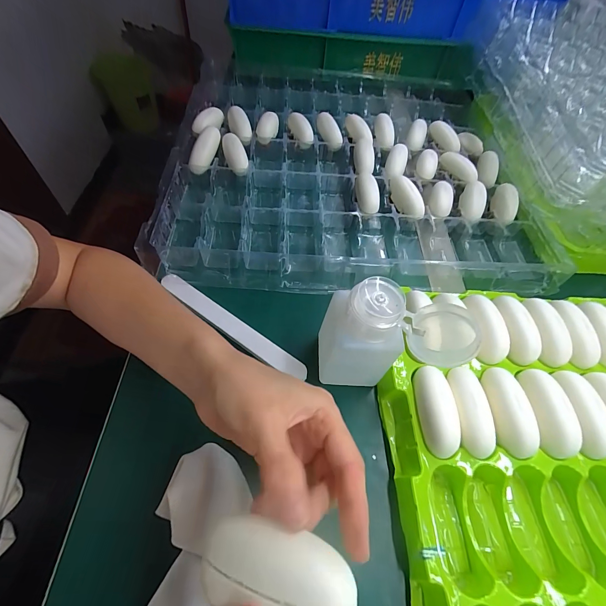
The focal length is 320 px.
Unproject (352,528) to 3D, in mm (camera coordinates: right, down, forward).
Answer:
(23, 103, 145)

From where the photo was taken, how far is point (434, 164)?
0.417 m

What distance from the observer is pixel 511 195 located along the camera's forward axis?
0.400 m

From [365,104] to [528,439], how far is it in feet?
1.708

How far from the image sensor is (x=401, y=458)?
0.246 m

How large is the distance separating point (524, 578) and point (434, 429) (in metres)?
0.105

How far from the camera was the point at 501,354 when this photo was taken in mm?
279

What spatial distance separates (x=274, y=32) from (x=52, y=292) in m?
0.518

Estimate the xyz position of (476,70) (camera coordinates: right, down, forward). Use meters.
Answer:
(0.262, -0.351, 0.479)

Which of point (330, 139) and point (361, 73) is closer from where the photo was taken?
point (330, 139)

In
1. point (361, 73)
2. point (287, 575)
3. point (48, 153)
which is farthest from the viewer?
point (48, 153)

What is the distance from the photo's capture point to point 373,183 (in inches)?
15.39

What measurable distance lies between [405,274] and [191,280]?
9.30 inches

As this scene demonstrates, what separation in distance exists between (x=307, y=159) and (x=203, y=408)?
0.371m

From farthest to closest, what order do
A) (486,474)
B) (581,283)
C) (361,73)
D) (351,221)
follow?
(361,73)
(581,283)
(351,221)
(486,474)

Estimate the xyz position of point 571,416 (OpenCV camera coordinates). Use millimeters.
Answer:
(206, 87, 243)

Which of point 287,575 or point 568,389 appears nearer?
point 287,575

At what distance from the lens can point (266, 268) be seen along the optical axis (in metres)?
0.344

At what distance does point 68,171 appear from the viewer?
1543 millimetres

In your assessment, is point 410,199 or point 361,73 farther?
point 361,73

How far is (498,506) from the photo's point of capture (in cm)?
23.7

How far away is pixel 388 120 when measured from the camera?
1.581 ft

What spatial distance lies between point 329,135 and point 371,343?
0.352 meters
